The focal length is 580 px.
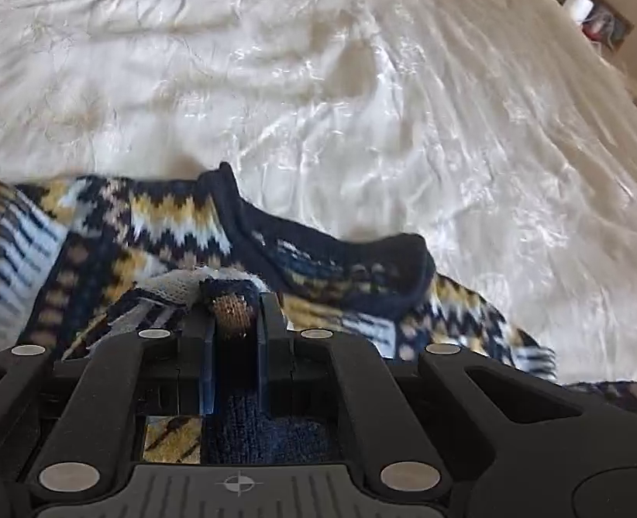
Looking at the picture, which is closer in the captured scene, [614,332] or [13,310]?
[13,310]

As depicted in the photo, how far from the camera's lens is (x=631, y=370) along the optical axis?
1.774ft

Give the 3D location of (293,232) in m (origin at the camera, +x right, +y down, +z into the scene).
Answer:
(-0.019, -0.020, 0.433)

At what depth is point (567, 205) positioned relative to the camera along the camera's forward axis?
2.267 ft

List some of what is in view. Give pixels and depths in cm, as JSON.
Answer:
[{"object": "cream bedspread", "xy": [166, 6], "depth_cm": 53.0}, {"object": "cream bed", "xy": [89, 6], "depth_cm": 46.0}, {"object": "patterned sweater", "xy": [166, 246], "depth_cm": 36.4}]

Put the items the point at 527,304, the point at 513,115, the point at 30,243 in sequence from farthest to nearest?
the point at 513,115 → the point at 527,304 → the point at 30,243

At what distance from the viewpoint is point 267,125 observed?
0.495 m

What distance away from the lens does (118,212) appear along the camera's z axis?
352 millimetres

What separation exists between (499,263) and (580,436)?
49.8 centimetres

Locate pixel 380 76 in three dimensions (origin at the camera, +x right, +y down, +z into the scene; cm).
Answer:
(7.4, -20.8, 64.0)

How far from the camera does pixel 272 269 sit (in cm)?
40.4

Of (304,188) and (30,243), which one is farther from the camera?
(304,188)

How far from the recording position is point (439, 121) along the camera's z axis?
0.665 m

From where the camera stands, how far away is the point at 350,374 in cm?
9.0

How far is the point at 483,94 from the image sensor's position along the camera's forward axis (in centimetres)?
81.6

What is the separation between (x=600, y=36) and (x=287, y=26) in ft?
5.530

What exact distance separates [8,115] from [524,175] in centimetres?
59.1
